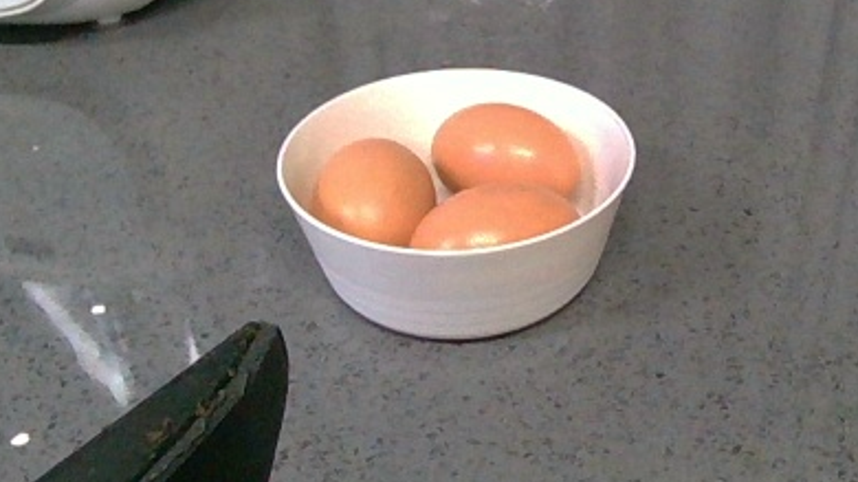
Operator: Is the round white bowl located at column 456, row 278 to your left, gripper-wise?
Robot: Yes.
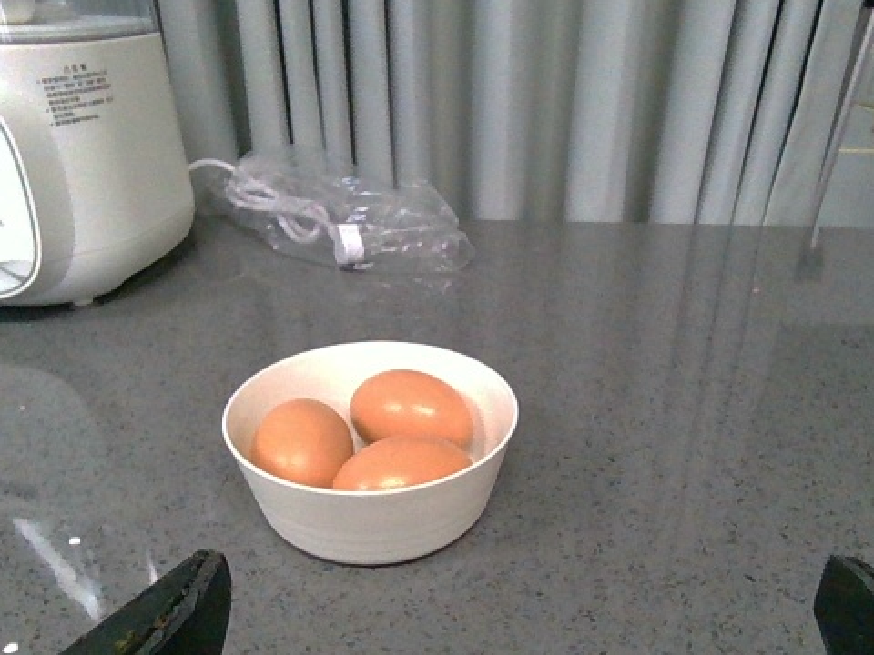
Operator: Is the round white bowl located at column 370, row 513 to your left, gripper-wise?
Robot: Yes.
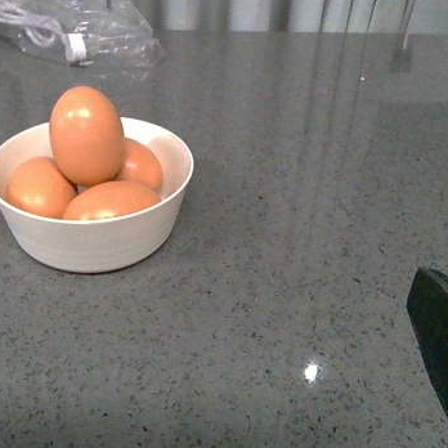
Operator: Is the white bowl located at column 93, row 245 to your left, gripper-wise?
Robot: Yes.
